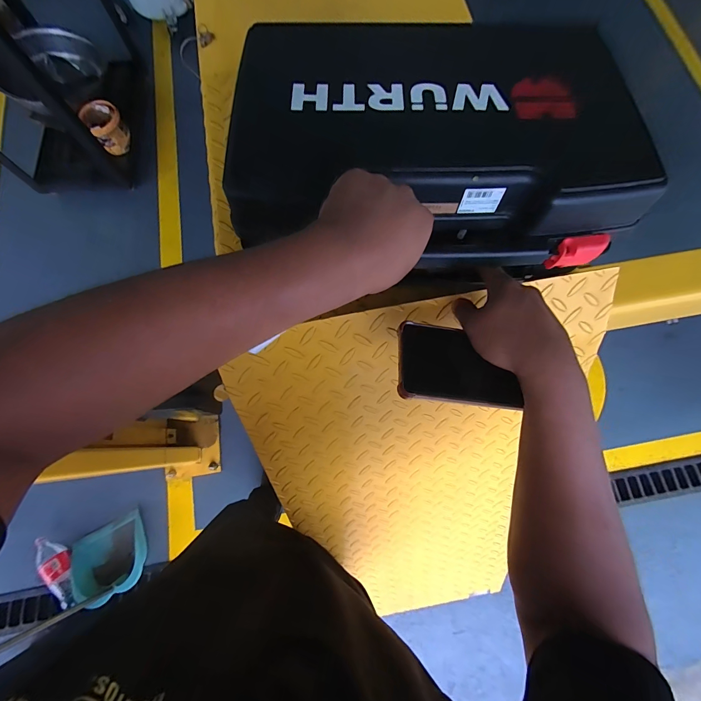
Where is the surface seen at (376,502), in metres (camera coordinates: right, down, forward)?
(0.048, 0.274, 0.601)

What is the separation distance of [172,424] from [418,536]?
3.851ft

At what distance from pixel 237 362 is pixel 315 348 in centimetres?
9.4

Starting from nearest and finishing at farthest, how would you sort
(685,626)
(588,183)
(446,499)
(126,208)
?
1. (588,183)
2. (446,499)
3. (685,626)
4. (126,208)

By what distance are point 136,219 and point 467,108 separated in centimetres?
197.3

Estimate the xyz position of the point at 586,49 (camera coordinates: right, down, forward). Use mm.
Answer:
(236, -300, 332)

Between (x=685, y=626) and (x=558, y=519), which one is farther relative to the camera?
(x=685, y=626)

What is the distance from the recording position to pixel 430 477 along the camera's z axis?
0.58 m

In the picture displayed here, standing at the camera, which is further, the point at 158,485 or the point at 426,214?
the point at 158,485

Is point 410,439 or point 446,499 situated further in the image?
point 446,499

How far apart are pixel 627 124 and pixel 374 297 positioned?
0.31m

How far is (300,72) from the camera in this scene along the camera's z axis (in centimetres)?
36.2

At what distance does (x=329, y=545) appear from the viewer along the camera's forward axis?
2.173 feet

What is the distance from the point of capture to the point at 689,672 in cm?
119.2

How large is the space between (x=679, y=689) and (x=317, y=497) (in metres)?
1.60

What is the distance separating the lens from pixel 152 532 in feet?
4.94

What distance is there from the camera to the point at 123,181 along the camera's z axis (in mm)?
1679

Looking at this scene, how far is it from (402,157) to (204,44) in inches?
20.03

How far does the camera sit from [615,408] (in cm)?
177.8

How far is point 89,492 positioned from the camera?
134.5 cm

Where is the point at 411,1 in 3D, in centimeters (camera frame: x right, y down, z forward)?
(12.5, -71.7, 68.2)

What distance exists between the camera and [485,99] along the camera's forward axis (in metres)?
0.35

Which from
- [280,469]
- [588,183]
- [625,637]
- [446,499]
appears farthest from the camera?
[446,499]
